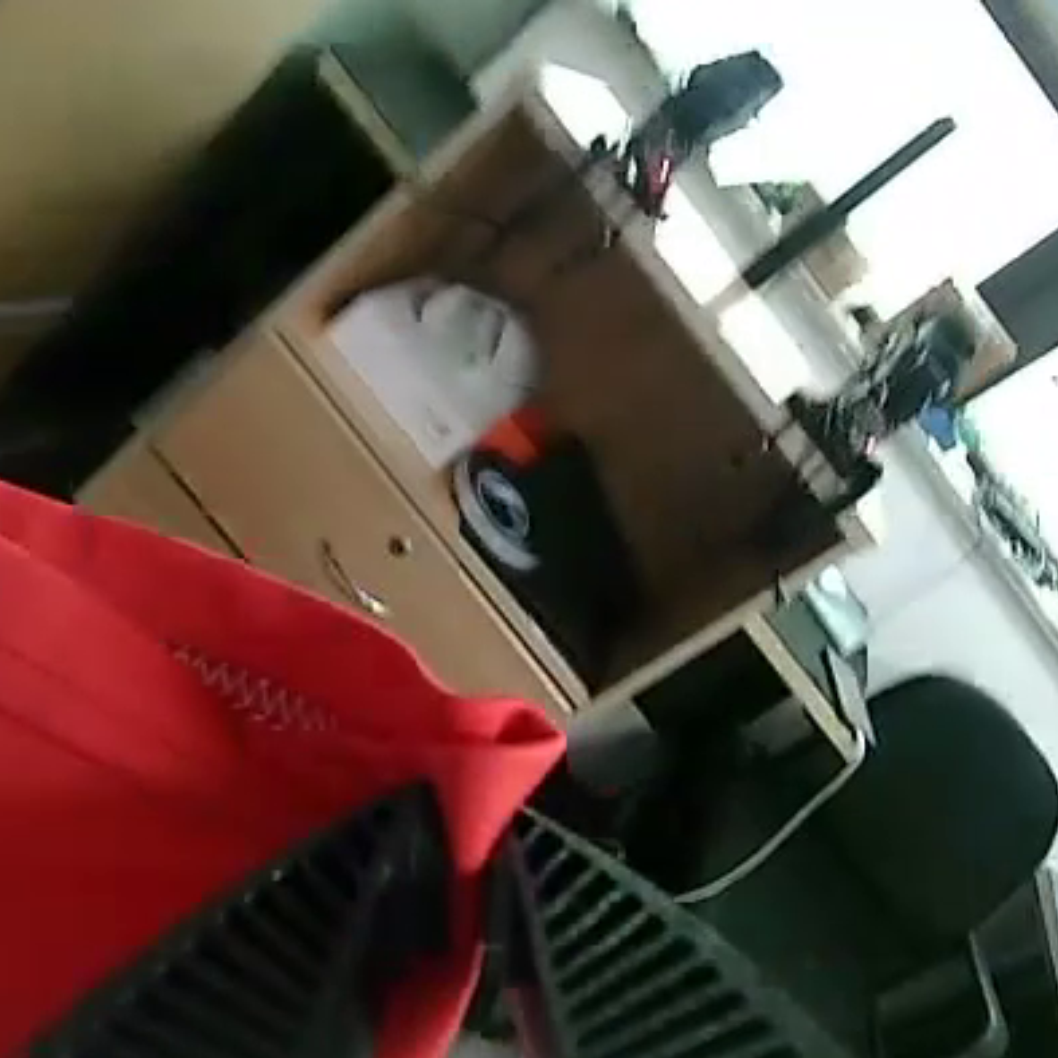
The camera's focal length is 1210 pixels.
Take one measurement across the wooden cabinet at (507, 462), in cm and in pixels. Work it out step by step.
True size ≈ 53.5 cm
Edges: (328, 255), (680, 661)
Size in pixels = √((680 − 328)² + (661 − 255)²) = 537 px
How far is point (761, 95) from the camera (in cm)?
135.9
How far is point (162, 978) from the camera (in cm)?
9.9
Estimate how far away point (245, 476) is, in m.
1.25
